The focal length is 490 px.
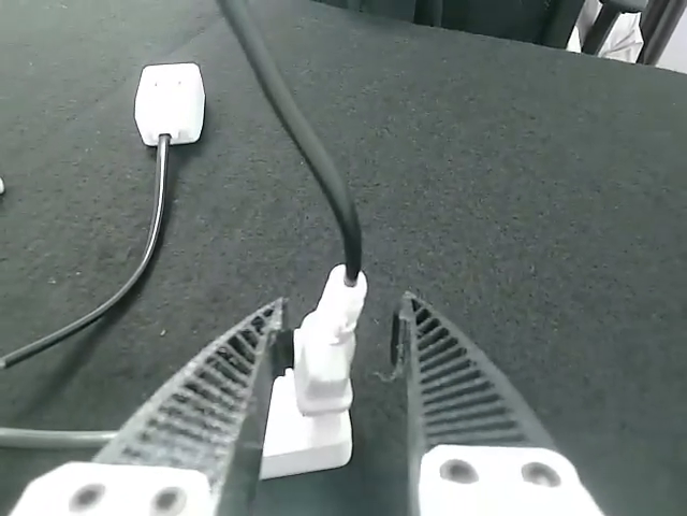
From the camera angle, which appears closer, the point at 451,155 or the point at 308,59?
the point at 451,155

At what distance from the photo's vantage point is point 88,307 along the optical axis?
6.97 inches

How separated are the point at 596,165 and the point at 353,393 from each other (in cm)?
16.5

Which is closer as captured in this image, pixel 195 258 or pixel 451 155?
pixel 195 258

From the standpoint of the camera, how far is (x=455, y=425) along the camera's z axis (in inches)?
3.41

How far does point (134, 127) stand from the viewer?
25.5 cm

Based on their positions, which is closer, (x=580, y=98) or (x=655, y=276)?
(x=655, y=276)

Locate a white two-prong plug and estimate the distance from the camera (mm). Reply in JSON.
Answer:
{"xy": [329, 343], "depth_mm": 113}

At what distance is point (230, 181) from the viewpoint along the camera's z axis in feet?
0.74

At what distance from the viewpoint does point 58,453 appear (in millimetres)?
142

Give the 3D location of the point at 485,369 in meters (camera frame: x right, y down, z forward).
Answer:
(0.030, 0.024, 0.098)

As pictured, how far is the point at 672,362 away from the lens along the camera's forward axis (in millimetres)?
162

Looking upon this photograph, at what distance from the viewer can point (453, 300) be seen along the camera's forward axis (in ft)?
0.59

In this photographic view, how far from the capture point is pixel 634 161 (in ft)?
0.77

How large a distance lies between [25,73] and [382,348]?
28.0 cm

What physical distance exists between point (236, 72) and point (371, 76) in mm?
82

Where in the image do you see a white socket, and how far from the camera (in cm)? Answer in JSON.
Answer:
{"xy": [305, 430], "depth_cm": 13.6}

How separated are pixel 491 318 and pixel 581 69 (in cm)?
20.5

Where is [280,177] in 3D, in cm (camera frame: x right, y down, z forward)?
(-2.6, -3.4, 22.7)
